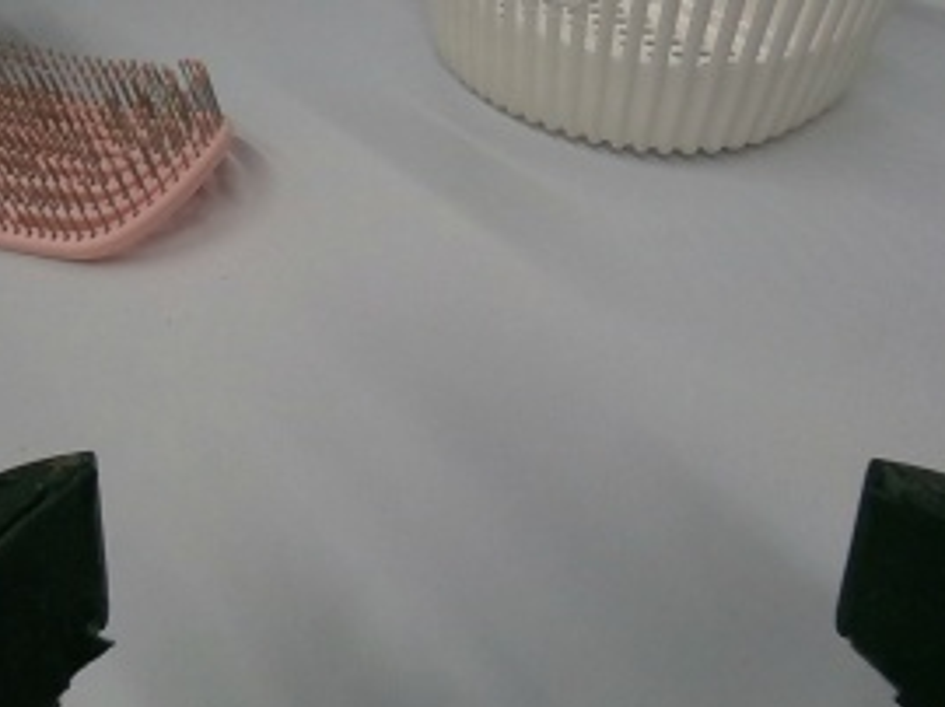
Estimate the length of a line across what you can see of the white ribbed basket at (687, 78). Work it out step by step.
Actual span ≈ 11.9 cm
Edge pixels: (463, 77), (852, 77)
Span in pixels = 852 − 463 = 389 px
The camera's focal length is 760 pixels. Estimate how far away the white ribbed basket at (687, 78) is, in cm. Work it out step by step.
Distance = focal length × actual span / span in pixels = 760 × 11.9 / 389 = 23.2 cm
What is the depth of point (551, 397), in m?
0.187
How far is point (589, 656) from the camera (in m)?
0.150
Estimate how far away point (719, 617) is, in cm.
15.2
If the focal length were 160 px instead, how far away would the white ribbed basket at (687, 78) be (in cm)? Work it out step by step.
Distance = focal length × actual span / span in pixels = 160 × 11.9 / 389 = 4.9 cm
